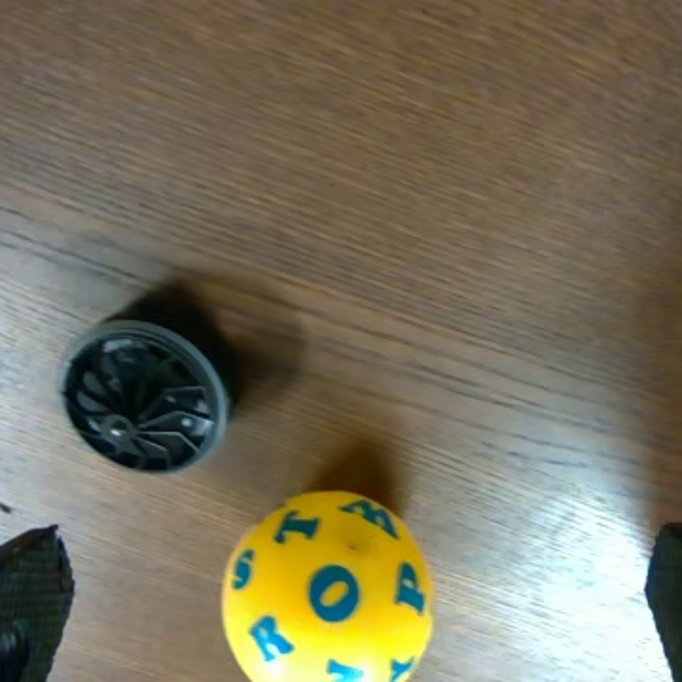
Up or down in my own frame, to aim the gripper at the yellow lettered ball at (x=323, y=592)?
Down
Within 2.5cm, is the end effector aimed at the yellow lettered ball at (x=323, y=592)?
No
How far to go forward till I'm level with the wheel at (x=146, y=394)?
8.5cm
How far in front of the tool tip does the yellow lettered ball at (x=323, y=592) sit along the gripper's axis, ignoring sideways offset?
4.8cm
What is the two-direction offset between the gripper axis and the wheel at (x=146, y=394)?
Left 6.3cm, down 2.2cm
